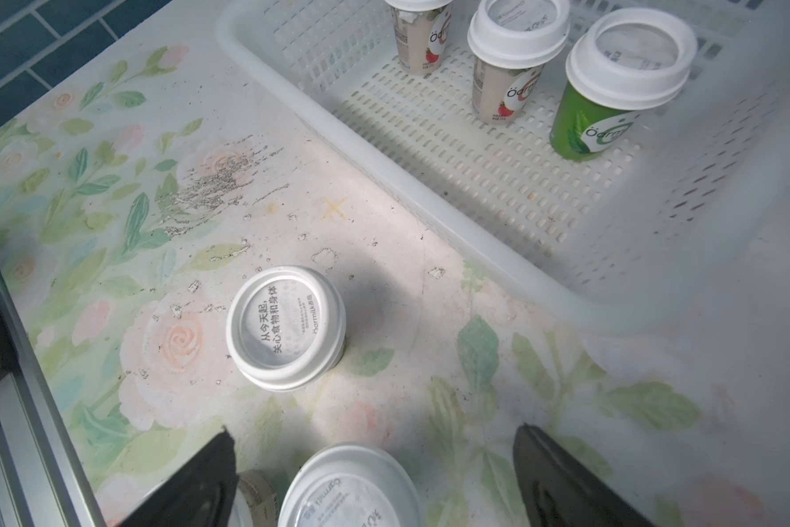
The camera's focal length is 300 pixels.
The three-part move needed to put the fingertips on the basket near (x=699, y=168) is 21 centimetres right, 6 centimetres up and 14 centimetres forward.
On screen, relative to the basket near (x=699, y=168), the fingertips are lower.
